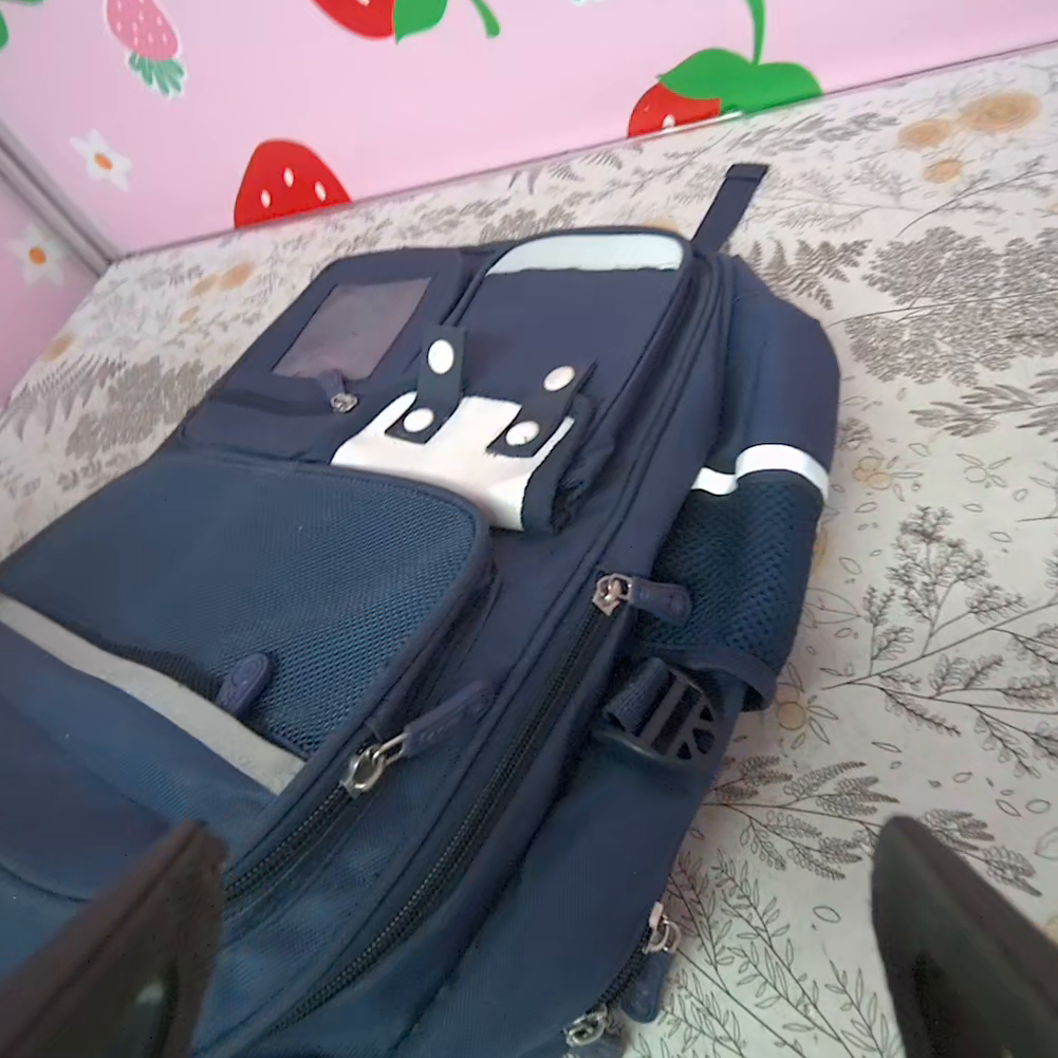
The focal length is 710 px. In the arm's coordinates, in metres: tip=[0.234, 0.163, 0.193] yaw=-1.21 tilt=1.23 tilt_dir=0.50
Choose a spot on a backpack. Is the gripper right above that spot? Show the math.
Backpack: at (406, 635)
Spot straight below the gripper: (748, 1023)
Error right in the picture ≈ -0.065 m
Error up in the picture ≈ 0.077 m
Picture right, in the arm's axes = (cos(yaw), sin(yaw)) = (cos(-1.21), sin(-1.21)) = (0.353, -0.936)
Picture up, in the arm's axes = (-sin(yaw), cos(yaw)) = (0.936, 0.353)
Move = error right × picture right + error up × picture up = -0.065 × (0.353, -0.936) + 0.077 × (0.936, 0.353) = (0.049, 0.088) m
Goal = tip + move = (0.234, 0.163) + (0.049, 0.088) = (0.283, 0.251) m
Distance to move = √(0.049² + 0.088²) = 0.101 m
Lined up (within 0.02 m)? 0.101 ≥ 0.02, so no
